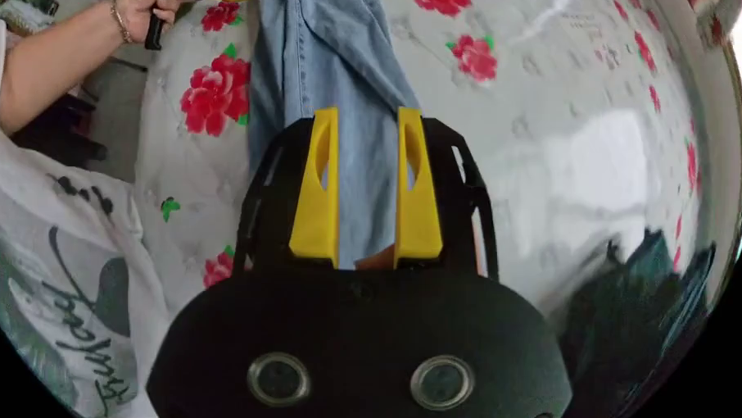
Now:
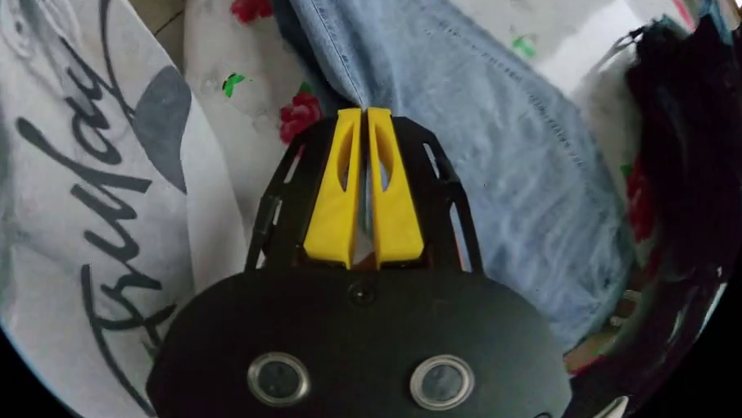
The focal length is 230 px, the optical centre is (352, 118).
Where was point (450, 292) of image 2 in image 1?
on the gripper
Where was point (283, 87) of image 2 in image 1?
[212, 239]
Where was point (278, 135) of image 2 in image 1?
[204, 280]
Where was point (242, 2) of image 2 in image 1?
[195, 96]
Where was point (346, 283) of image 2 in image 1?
on the gripper
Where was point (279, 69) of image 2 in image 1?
[211, 217]
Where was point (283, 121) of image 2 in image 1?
[208, 271]
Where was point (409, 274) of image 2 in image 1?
on the gripper
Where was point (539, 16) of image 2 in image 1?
[513, 230]
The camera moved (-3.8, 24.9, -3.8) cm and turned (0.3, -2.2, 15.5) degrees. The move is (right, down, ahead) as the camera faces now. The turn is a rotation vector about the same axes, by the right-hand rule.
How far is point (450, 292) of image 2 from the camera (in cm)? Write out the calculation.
Same point in image 1: it moves with the camera, so can't triangulate
Depth by eye ≈ 4.3 cm
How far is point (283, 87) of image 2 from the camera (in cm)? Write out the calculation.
Same point in image 1: (212, 239)
Lens distortion: too large to triangulate
Depth by eye ≈ 29.6 cm
